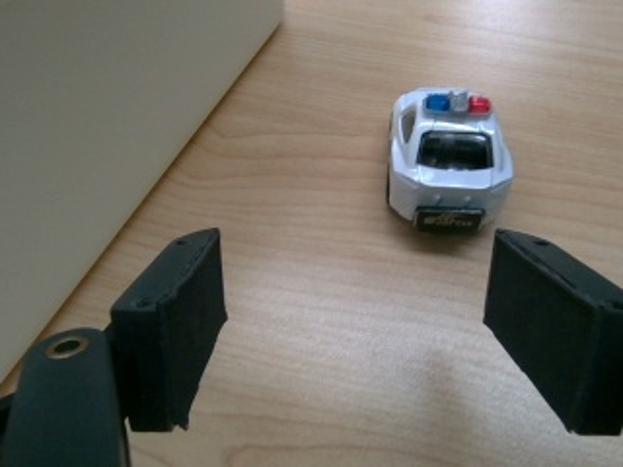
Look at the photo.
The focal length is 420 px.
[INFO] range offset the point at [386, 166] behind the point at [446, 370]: 4.4cm
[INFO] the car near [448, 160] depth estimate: 13.7cm
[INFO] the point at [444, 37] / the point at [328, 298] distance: 15.4cm
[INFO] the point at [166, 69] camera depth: 15.3cm
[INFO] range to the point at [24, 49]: 10.3cm
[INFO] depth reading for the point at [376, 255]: 15.2cm
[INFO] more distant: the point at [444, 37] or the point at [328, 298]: the point at [444, 37]
